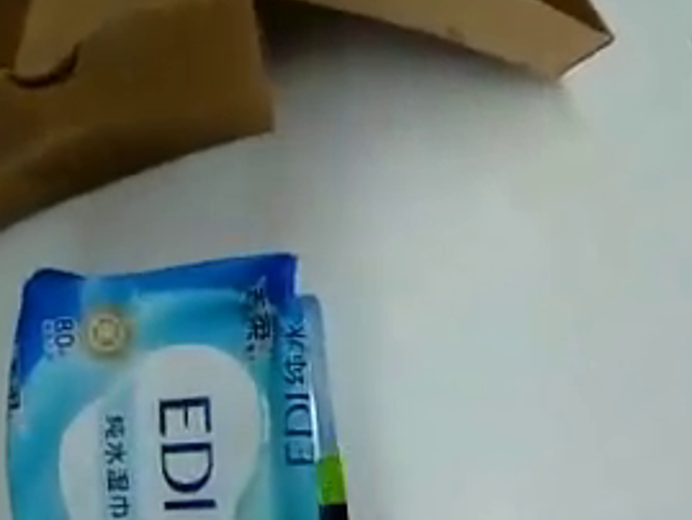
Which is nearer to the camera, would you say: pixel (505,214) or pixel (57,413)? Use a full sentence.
Pixel (505,214) and pixel (57,413) differ in depth, and the closer of them is pixel (57,413).
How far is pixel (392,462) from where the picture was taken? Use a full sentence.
Measured from the camera, pixel (392,462) is 0.193m away.
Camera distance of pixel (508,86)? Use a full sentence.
Pixel (508,86) has a depth from the camera of 0.260m.
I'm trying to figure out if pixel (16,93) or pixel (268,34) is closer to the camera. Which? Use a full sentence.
In the comparison between pixel (16,93) and pixel (268,34), the closer to the camera is pixel (16,93).
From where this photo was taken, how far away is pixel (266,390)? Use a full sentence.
Pixel (266,390) appears at a camera distance of 0.170m.
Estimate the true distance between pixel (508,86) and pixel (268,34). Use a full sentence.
distance from pixel (508,86) to pixel (268,34) is roughly 0.126m
